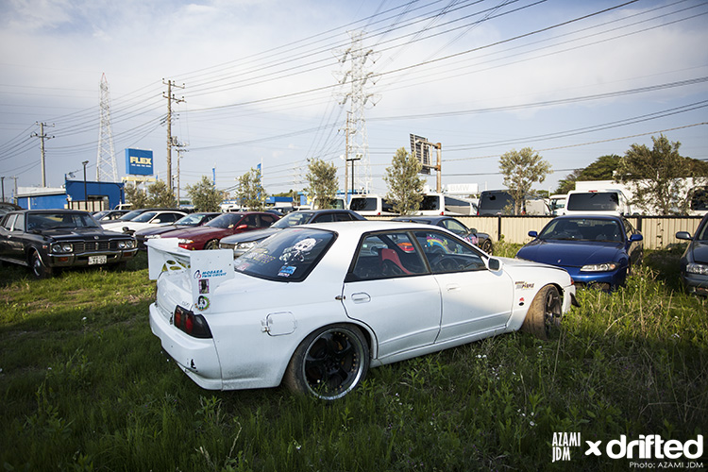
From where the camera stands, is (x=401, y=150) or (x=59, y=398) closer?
(x=59, y=398)

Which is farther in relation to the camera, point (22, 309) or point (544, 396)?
point (22, 309)

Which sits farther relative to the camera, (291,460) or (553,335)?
(553,335)

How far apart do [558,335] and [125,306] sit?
19.4 feet

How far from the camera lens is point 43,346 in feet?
13.6

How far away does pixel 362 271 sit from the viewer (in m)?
3.27

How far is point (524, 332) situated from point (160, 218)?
48.2ft

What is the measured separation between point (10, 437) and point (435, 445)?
8.34 feet

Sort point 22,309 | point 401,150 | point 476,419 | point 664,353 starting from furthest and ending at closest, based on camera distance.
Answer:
point 401,150
point 22,309
point 664,353
point 476,419

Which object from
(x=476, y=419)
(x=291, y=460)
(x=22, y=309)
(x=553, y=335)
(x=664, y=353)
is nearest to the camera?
(x=291, y=460)

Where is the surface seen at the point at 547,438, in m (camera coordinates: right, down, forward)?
(1.21, 1.27, 2.46)

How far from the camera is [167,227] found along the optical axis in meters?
12.4

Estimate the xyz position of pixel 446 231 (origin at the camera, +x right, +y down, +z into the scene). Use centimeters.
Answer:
(94, -4, 397)

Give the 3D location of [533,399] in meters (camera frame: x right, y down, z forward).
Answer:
(1.20, 1.09, 2.62)

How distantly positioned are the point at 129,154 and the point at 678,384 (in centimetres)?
7368

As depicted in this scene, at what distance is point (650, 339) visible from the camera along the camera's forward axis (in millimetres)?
3971

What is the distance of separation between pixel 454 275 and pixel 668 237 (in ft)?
43.1

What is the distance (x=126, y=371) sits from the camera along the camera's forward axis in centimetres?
350

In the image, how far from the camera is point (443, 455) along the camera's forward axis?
2211mm

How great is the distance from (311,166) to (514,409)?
81.4ft

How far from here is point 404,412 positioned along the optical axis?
2660 mm

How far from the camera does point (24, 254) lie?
8625 mm

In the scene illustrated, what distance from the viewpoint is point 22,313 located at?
5.58 m
